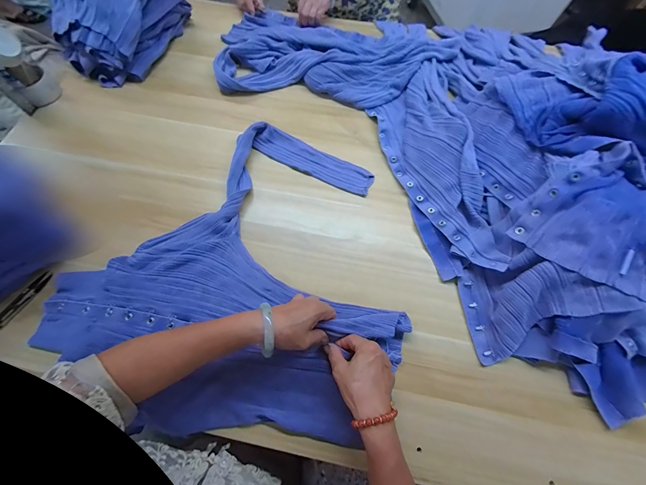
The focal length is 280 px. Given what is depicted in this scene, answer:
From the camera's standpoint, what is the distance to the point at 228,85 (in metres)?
0.663

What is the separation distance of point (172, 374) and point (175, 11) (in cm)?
84.2

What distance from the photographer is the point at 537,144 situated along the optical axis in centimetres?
49.1

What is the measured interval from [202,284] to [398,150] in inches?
18.41

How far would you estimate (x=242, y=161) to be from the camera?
565mm

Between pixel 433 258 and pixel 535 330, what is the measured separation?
18.6 cm

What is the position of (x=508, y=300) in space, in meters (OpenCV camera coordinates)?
(0.290, 0.091, 0.443)

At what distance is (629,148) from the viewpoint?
416 mm

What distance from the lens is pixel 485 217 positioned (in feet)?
1.744

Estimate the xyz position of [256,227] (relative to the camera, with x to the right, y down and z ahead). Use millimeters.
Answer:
(-128, -28, 542)

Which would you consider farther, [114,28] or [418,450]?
[114,28]

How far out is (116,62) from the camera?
641 mm

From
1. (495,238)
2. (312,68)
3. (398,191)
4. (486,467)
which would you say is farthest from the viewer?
(312,68)

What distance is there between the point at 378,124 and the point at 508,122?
244 mm

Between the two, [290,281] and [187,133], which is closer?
[290,281]

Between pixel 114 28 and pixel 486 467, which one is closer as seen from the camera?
pixel 486 467

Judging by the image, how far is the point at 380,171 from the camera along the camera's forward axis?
58.7cm

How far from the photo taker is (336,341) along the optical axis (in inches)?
17.03

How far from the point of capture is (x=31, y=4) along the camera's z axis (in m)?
1.751

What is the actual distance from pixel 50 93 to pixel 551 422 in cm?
111.7

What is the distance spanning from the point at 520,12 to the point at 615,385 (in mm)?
1761

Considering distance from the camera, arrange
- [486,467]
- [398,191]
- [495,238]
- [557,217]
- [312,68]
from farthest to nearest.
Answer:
[312,68] > [398,191] > [495,238] > [557,217] > [486,467]

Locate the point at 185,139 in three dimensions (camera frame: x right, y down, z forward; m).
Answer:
(-0.300, -0.225, 0.617)
